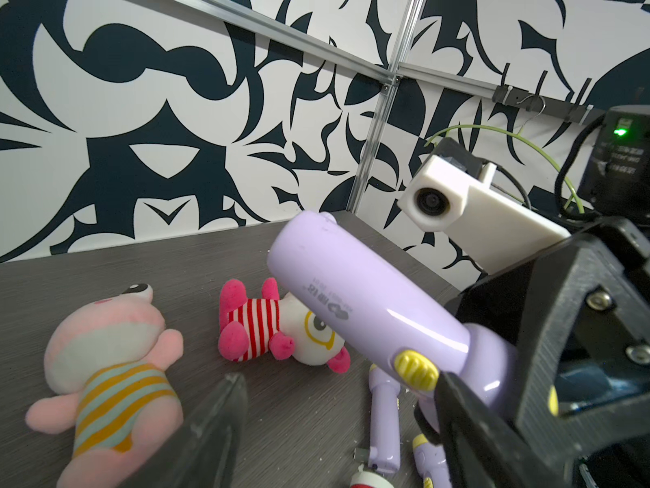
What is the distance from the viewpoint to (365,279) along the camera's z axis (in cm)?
10.8

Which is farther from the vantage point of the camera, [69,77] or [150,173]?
[150,173]

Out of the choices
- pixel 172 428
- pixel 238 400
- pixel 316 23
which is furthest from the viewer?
pixel 316 23

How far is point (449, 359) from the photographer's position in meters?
0.10

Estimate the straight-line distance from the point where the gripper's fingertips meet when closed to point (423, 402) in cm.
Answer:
4.4

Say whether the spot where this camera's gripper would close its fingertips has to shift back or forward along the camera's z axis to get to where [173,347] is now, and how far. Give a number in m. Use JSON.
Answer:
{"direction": "forward", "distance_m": 0.216}

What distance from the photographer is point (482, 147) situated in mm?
687

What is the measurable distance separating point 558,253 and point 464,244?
5.7 cm

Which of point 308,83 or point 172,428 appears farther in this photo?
point 308,83

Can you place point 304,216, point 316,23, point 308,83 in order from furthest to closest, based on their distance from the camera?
1. point 308,83
2. point 316,23
3. point 304,216

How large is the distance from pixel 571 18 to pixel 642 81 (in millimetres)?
185

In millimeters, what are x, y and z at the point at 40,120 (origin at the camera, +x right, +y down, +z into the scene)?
(-406, -165, 402)

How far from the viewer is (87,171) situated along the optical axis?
461mm

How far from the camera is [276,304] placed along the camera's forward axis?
409 mm

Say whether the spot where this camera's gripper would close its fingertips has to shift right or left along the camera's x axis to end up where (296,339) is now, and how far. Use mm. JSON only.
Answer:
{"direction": "left", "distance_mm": 42}

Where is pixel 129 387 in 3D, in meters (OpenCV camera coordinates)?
(-0.186, 0.128, 0.274)

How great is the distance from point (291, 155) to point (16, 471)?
0.65 m

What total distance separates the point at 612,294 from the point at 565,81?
703mm

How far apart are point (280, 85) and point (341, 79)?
0.19 metres

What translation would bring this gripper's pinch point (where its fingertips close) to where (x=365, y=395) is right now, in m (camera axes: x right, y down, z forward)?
(0.056, 0.161, 0.309)

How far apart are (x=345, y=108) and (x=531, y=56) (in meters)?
0.45

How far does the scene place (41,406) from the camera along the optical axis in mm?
263

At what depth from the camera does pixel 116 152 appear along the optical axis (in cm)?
47.7

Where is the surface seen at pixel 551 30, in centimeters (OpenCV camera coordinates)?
(49.6, -43.7, 55.8)

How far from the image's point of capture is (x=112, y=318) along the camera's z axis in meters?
0.30

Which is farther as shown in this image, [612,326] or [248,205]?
[248,205]

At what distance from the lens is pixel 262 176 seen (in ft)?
2.29
